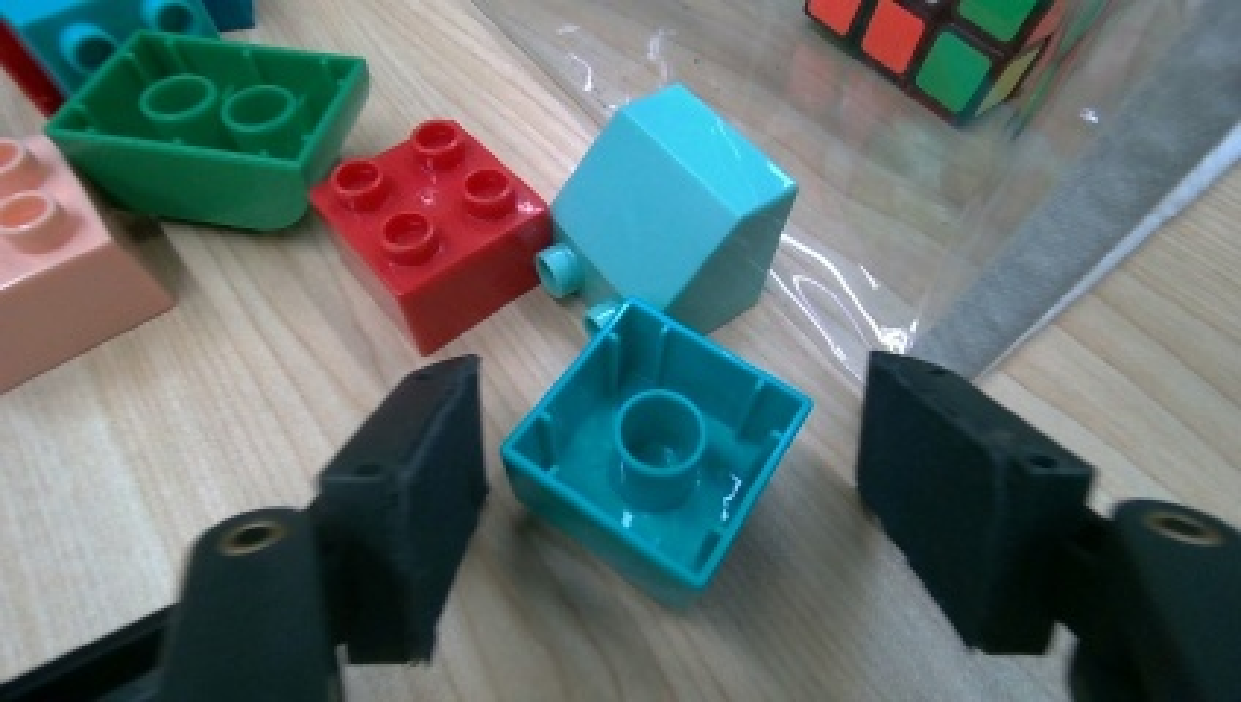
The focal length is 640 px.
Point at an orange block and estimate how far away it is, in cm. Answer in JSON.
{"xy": [80, 291], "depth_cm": 10.9}
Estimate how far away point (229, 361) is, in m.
0.117
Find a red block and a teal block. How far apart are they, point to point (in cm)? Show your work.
Red block: pixel (437, 220), depth: about 11.1 cm
Teal block: pixel (660, 402), depth: about 9.5 cm
Difference in the image plane: about 4.8 cm
Depth difference = 11.1 - 9.5 = 1.6 cm
Distance = sqrt(difference in the image plane^2 + depth difference^2) = sqrt(4.8^2 + 1.6^2) = 5.1 cm
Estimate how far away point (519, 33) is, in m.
0.172
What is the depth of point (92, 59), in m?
0.125
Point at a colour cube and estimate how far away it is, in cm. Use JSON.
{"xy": [958, 51], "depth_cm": 14.8}
